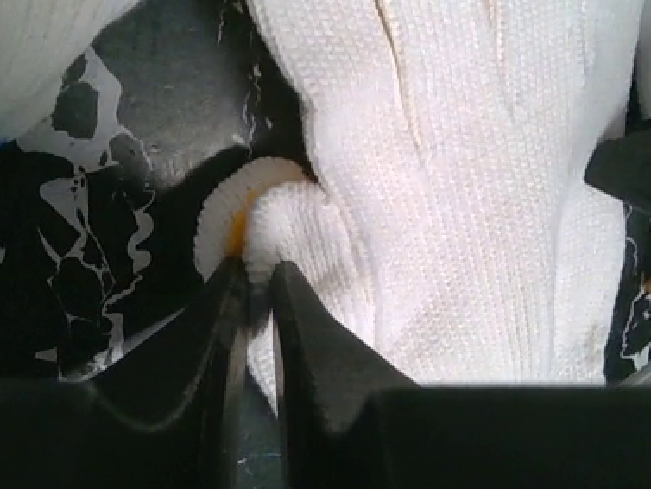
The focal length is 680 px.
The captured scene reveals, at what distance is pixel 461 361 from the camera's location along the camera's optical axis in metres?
0.185

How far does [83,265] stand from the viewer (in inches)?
5.22

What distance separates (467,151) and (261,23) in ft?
0.199

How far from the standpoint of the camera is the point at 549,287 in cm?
19.3

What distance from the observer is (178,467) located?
0.065m

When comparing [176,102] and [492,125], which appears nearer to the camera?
[176,102]

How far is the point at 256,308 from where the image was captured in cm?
14.6

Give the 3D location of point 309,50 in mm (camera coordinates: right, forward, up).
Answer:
(-3, 131, 38)

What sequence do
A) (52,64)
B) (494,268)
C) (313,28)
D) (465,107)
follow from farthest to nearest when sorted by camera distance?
(494,268) → (465,107) → (313,28) → (52,64)

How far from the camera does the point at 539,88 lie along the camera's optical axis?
168 mm

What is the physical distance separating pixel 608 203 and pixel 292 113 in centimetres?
10.9

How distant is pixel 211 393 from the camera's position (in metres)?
0.095

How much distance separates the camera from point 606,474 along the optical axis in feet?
0.110

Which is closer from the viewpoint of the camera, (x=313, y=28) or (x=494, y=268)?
(x=313, y=28)

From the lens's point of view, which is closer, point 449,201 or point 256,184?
point 256,184

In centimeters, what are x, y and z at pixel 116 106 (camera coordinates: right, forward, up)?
(-4.0, 12.5, 2.6)

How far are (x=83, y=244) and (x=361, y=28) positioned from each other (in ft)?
0.232

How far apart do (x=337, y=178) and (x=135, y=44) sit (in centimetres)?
5.0

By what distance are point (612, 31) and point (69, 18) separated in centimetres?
14.4

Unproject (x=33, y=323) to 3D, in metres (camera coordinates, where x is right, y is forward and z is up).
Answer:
(-0.058, 0.131, -0.016)

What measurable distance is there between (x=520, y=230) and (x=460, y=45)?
0.176 ft

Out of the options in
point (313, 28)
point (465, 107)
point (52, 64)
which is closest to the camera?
point (52, 64)

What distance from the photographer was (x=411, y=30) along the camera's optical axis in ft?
0.464
